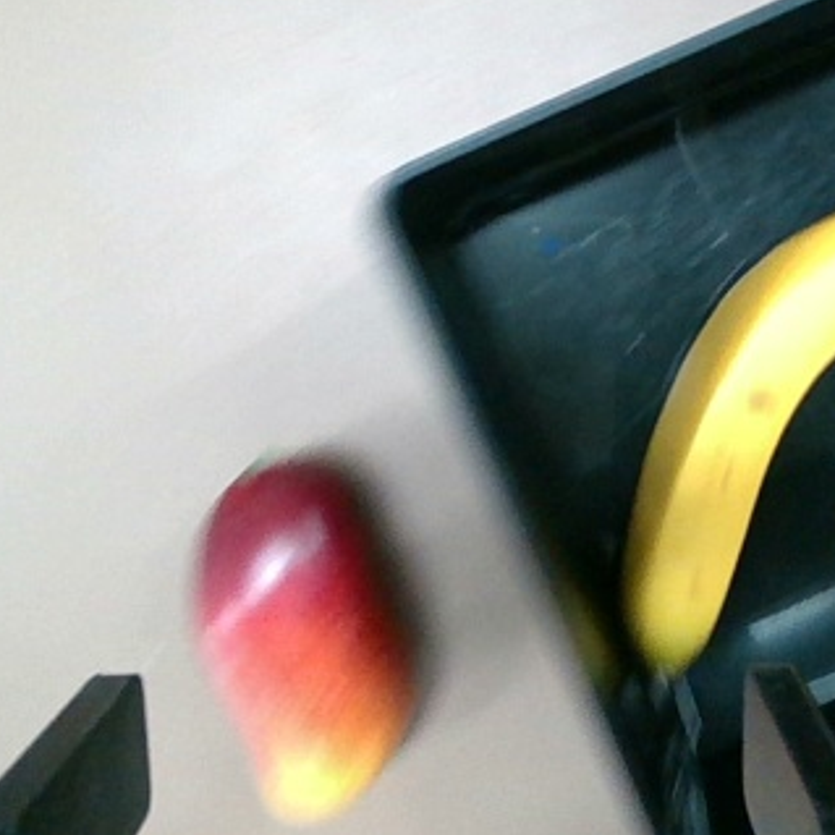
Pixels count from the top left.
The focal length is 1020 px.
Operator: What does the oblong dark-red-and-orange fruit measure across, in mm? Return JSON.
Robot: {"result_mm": 65}
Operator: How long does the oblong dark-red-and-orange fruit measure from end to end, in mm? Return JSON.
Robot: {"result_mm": 114}
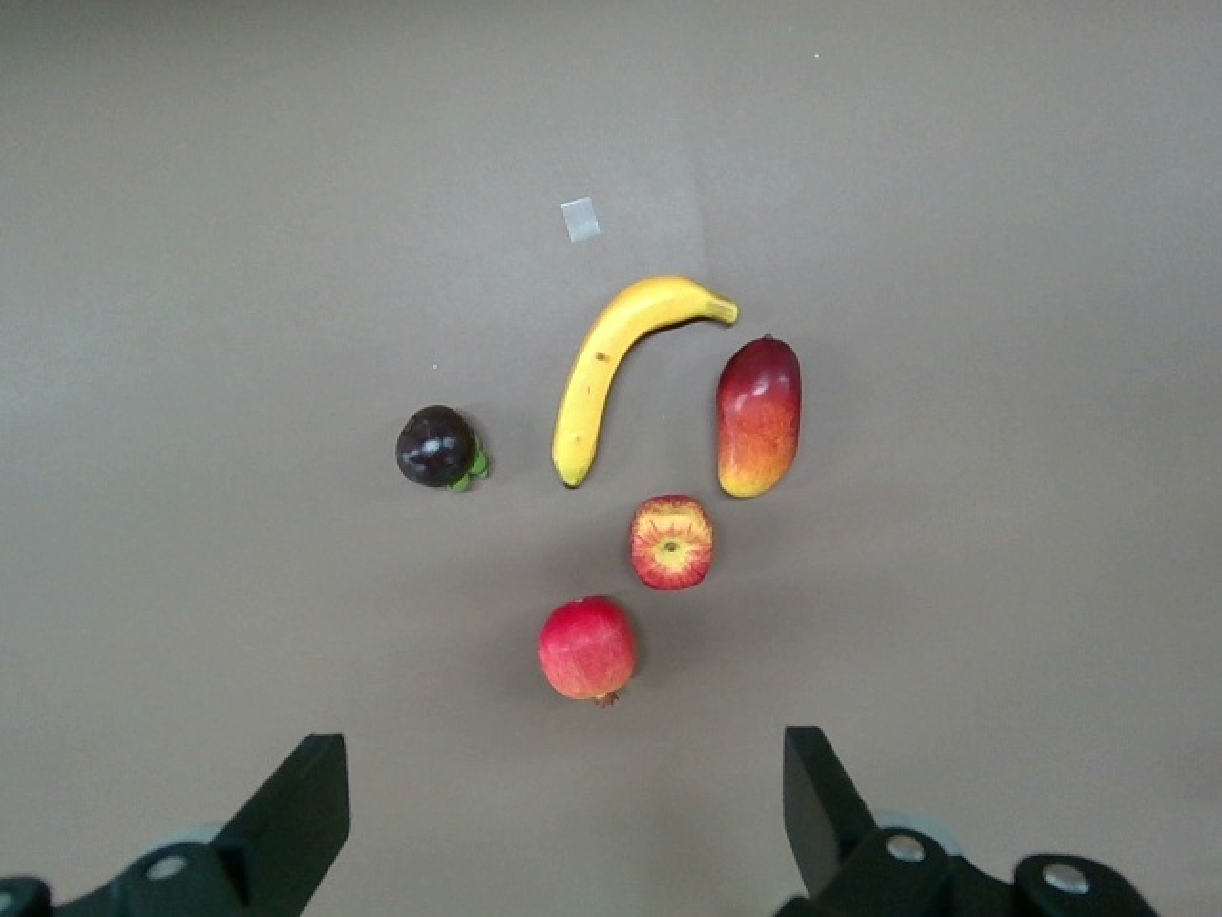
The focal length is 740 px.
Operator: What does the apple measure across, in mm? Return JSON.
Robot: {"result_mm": 61}
